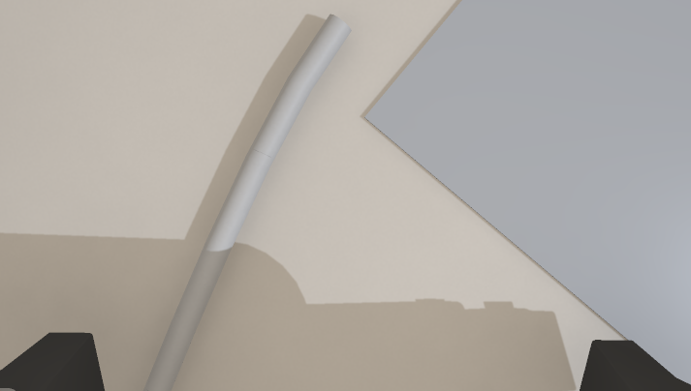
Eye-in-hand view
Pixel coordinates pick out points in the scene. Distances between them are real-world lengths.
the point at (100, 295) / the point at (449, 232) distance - 8.8 cm
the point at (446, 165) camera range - 10.7 cm
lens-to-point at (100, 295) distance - 11.4 cm
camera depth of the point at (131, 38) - 11.1 cm
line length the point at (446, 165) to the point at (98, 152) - 8.5 cm
